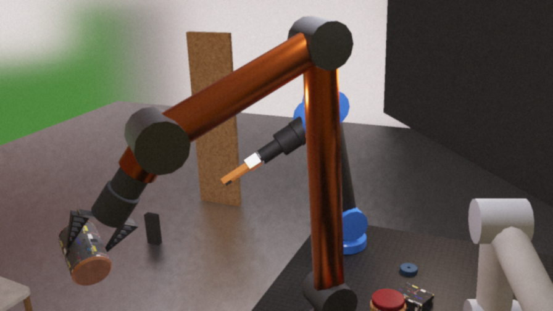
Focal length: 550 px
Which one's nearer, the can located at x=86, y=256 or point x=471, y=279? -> The can located at x=86, y=256
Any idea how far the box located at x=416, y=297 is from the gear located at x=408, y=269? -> 16 cm
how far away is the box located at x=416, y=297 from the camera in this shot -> 145 cm
